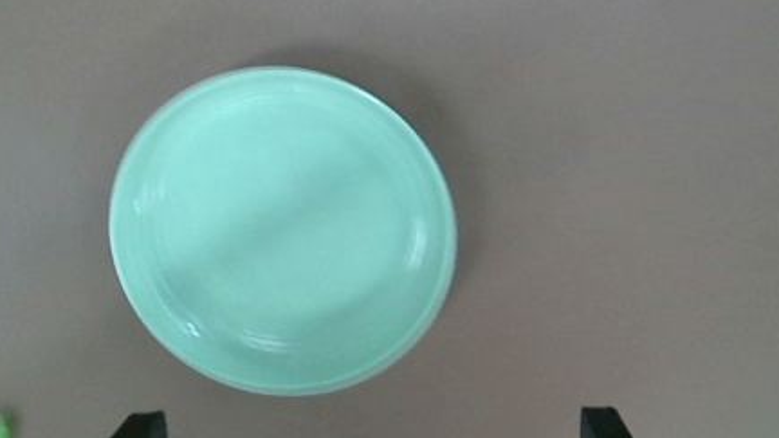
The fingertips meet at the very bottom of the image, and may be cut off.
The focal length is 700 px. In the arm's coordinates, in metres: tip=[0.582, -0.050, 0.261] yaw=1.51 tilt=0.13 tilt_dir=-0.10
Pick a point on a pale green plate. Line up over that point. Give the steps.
Pale green plate: at (282, 226)
Spot straight below the gripper: (399, 163)
Gap right in the picture ≈ -0.072 m
Gap up in the picture ≈ -0.040 m
Picture right, in the arm's axes = (cos(yaw), sin(yaw)) = (cos(1.51), sin(1.51)) = (0.061, 0.998)
Picture up, in the arm's axes = (-sin(yaw), cos(yaw)) = (-0.998, 0.061)
Move = gap right · picture right + gap up · picture up = -0.072 · (0.061, 0.998) + (-0.040) · (-0.998, 0.061) = (0.036, -0.074) m
New position = tip + move = (0.582, -0.050) + (0.036, -0.074) = (0.618, -0.124) m
Distance to move = √(0.036² + (-0.074)²) = 0.082 m
Lined up to begin with (within 0.02 m)? 0.082 ≥ 0.02, so no
